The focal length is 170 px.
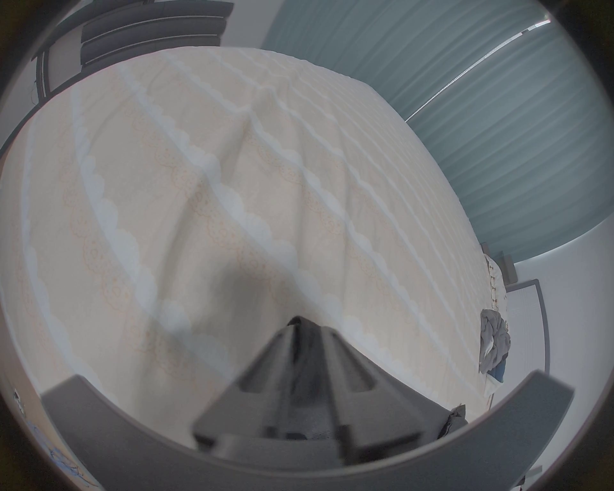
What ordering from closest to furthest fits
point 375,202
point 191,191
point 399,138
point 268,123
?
point 191,191, point 268,123, point 375,202, point 399,138

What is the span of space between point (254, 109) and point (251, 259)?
0.568 feet

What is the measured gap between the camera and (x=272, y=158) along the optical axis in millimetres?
140

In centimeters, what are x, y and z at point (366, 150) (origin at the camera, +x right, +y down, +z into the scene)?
(10.4, -16.1, 24.8)

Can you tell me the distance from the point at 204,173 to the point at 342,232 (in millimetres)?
125

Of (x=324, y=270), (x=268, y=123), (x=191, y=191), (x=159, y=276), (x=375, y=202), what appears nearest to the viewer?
(x=159, y=276)

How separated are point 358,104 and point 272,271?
49.9 centimetres

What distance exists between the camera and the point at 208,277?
0.294 ft

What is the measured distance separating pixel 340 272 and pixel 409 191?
262mm

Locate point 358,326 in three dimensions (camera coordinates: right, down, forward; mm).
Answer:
(46, 70, 131)

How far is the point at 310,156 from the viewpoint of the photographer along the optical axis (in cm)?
16.8

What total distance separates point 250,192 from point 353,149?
18.6 centimetres

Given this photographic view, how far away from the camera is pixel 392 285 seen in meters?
0.17

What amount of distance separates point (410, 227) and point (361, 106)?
377 mm

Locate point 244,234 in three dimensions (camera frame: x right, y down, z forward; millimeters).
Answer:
(-41, -8, 108)

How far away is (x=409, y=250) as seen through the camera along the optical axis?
0.21 metres

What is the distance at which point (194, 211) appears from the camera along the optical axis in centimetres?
9.3

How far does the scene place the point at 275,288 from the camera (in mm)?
108

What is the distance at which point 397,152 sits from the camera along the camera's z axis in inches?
13.60

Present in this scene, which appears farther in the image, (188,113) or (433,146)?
(433,146)

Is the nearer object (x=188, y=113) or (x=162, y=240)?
(x=162, y=240)

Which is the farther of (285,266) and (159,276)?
(285,266)

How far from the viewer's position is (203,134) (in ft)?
0.38
